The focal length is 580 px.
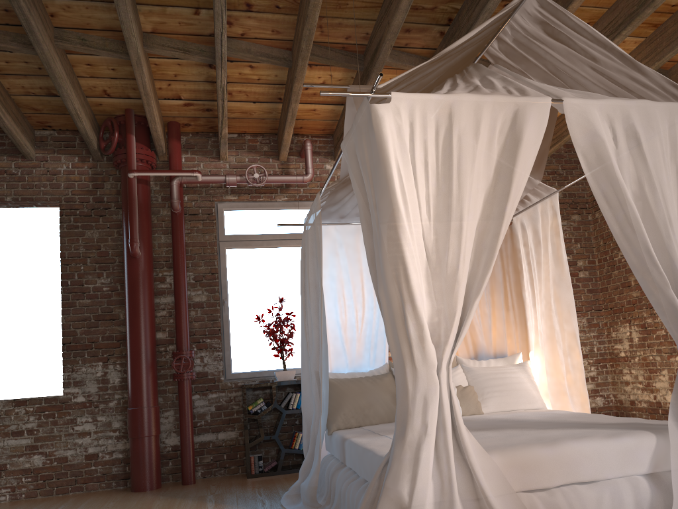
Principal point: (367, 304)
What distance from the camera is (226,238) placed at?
5.86 m

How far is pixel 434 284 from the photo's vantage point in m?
2.56

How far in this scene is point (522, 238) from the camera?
495cm

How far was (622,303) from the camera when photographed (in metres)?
6.34

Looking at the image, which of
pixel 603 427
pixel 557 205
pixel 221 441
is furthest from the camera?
pixel 221 441

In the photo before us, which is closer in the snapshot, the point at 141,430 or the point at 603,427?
the point at 603,427

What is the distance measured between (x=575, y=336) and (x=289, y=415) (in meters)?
2.82

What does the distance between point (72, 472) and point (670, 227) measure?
511cm

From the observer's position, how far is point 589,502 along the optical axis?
2.63m

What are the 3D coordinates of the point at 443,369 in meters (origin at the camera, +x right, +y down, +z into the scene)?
(0.32, 0.27, 2.45)

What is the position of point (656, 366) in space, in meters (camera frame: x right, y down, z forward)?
(2.91, 0.62, 5.88)

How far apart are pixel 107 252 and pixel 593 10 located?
465 cm

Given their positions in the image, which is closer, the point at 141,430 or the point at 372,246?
the point at 372,246

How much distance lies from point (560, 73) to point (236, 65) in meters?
2.71

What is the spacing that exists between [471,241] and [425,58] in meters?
2.94

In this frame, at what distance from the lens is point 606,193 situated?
2769 millimetres

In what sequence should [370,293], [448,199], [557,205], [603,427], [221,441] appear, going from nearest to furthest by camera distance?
[448,199] → [603,427] → [557,205] → [370,293] → [221,441]

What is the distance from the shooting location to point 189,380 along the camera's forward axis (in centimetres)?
534

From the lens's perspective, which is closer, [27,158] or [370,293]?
[370,293]

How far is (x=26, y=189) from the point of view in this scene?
542 centimetres

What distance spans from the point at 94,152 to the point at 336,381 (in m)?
3.24

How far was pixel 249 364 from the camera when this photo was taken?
579 cm

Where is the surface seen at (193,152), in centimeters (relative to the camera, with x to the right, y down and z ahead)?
(-174, -152, 582)
